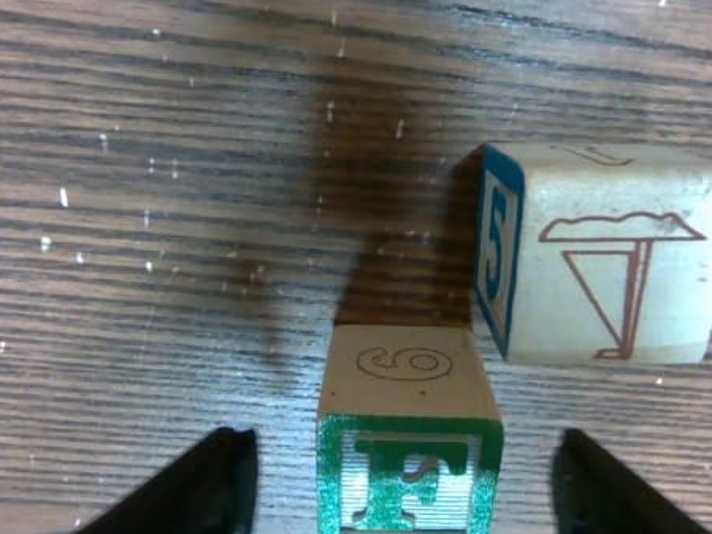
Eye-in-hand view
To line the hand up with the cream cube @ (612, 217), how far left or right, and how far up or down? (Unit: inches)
1.2 inches to the right, 1.9 inches up

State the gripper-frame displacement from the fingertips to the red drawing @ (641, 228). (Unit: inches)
1.4 inches to the right, 1.9 inches up, 0.2 inches back

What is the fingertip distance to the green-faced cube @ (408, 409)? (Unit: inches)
0.7 inches

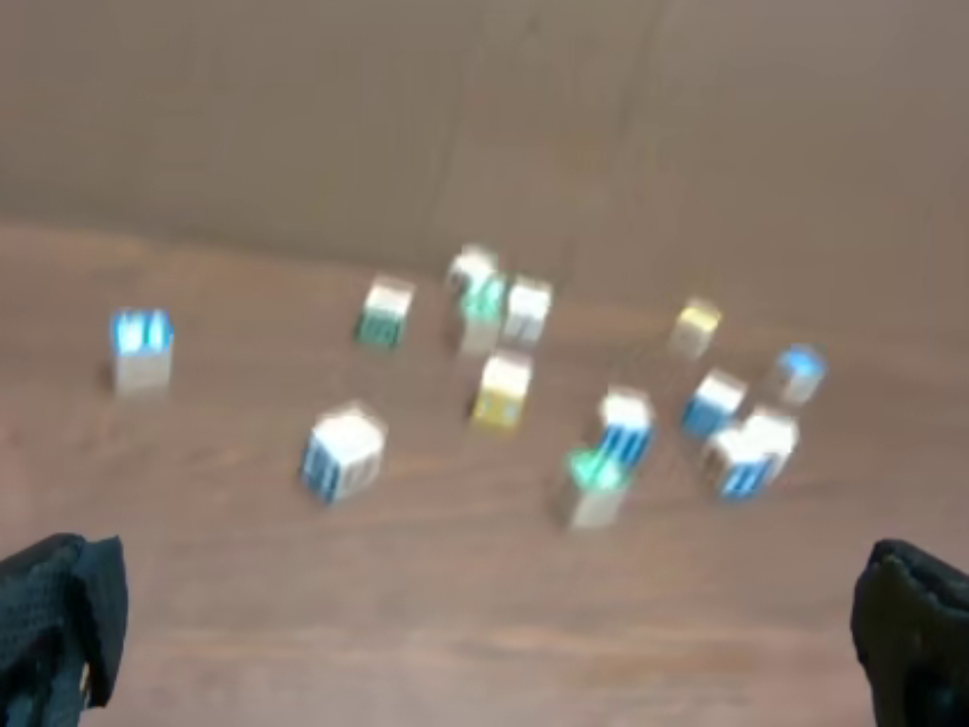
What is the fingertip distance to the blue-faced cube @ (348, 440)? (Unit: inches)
12.3 inches

